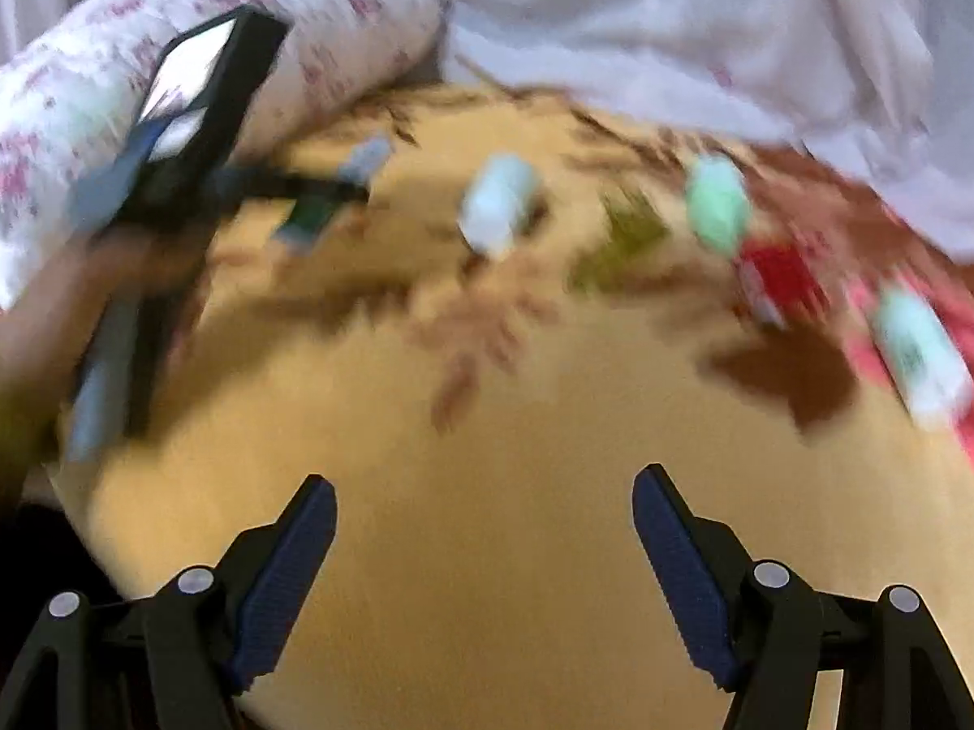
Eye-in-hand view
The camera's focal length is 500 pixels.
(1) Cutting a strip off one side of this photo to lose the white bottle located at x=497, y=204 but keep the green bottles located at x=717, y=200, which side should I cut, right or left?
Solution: Left
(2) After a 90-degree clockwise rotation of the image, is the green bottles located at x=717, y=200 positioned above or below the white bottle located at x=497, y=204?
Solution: Below
